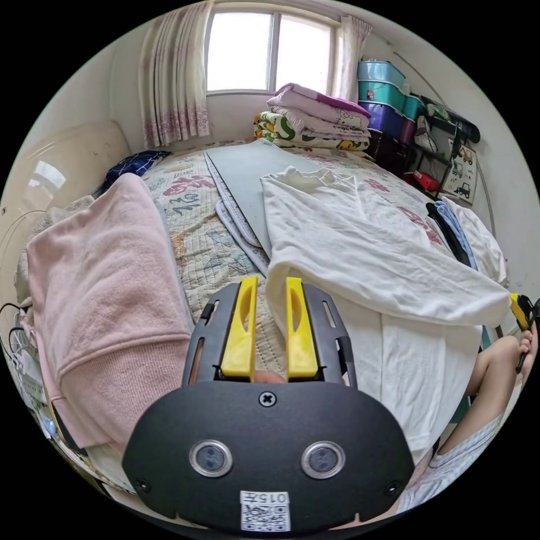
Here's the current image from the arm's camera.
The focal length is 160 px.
### Tell me if the spot at x=195, y=167 is beyond 160 cm from the camera.
No

### Which object has the greater depth, the spot at x=241, y=156 or the spot at x=310, y=149?
The spot at x=310, y=149 is the more distant one.

### Is the spot at x=305, y=257 more than 50 cm from where the picture was taken?
No

### Determine whether the spot at x=161, y=160 is positioned farther from the camera than the spot at x=322, y=208.
Yes

